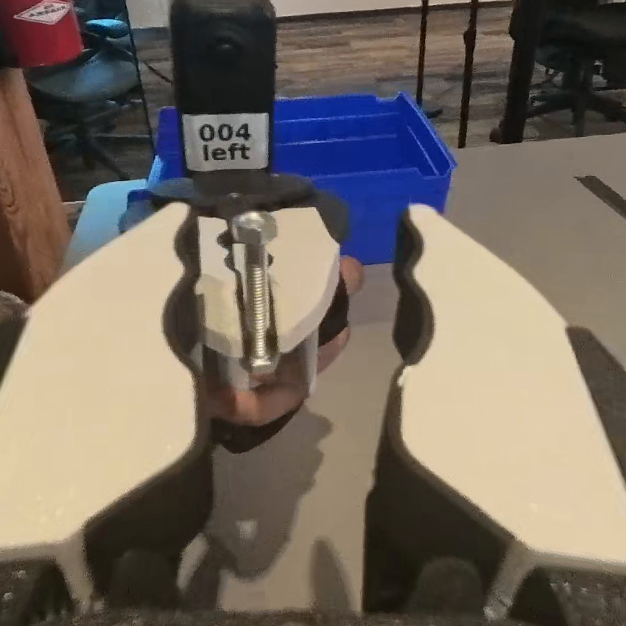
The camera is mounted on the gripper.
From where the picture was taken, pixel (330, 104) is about 26.1 inches away.
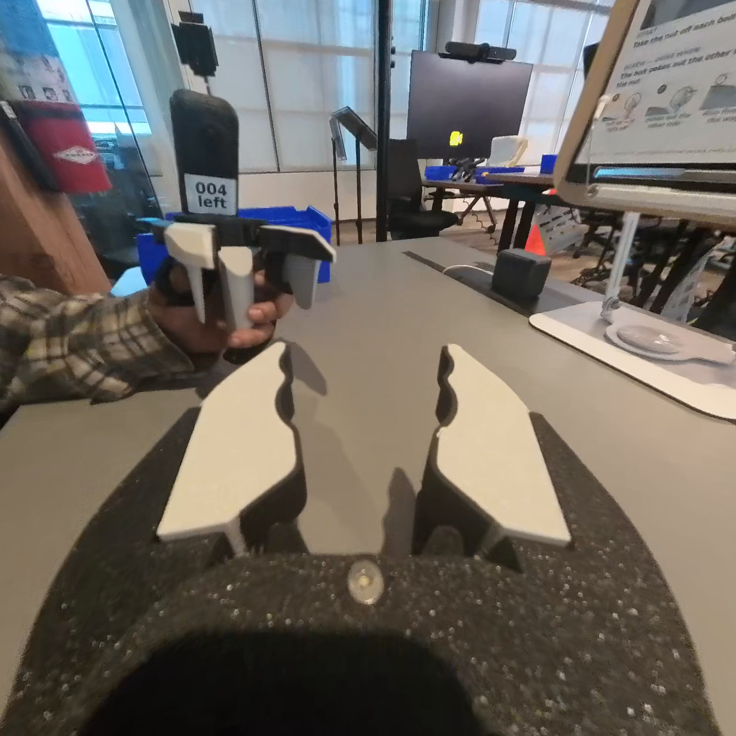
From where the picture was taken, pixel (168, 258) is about 8.4 inches away.
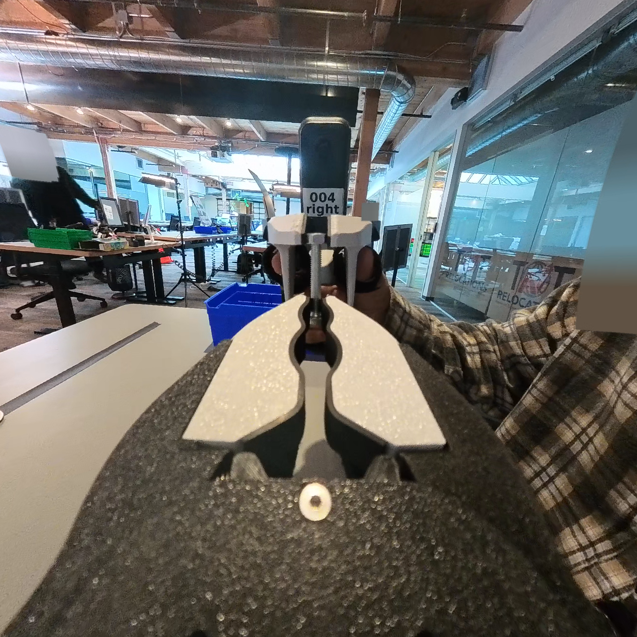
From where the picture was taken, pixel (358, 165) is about 148.8 inches away.
